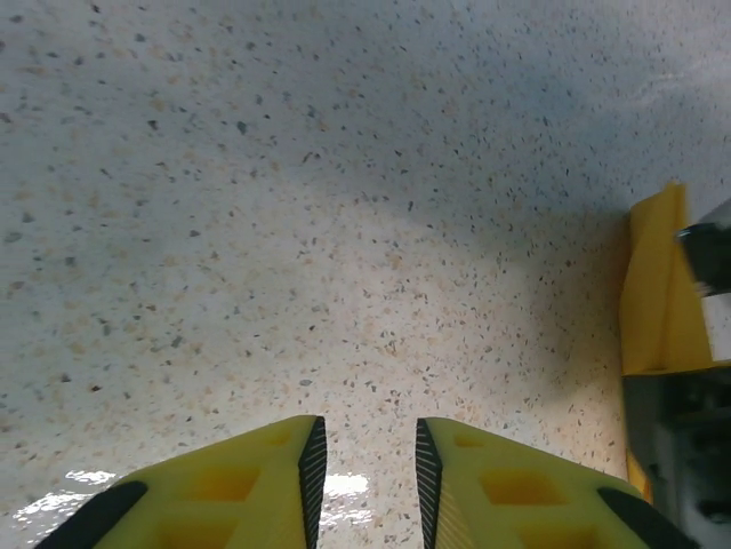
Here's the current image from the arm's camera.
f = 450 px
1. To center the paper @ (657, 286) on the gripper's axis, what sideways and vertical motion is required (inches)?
You'd move 5.6 inches right and 1.3 inches down.
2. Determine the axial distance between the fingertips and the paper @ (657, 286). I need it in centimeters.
Still 12.8 centimeters.
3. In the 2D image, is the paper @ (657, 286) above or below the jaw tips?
In the 2D image, the paper @ (657, 286) is above the jaw tips.
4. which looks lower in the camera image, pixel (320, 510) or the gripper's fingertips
Pixel (320, 510) is lower in the camera image.
